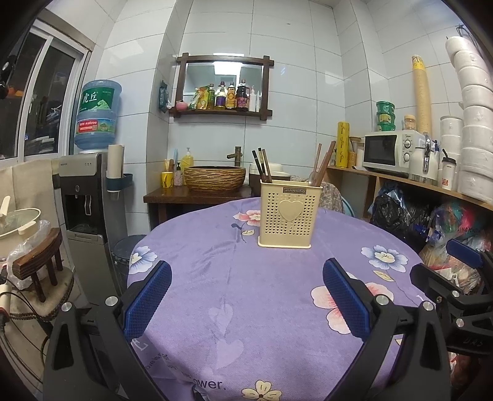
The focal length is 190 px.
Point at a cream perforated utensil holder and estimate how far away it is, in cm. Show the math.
Pixel: (289, 214)
Opposite edges: (260, 212), (316, 216)
Size in the image = sqrt((316 - 260)**2 + (216 - 212)**2) = 56 px
Real size ~ 13.0 cm
Distance from the camera = focal length * real size / size in the image = 190 * 13.0 / 56 = 44.1 cm
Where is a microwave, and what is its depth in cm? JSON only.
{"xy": [389, 149], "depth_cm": 83.4}
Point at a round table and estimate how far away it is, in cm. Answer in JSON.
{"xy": [191, 246], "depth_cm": 41.9}
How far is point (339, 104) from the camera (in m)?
1.354
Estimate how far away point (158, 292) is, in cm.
8.8
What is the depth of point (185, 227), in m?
0.531
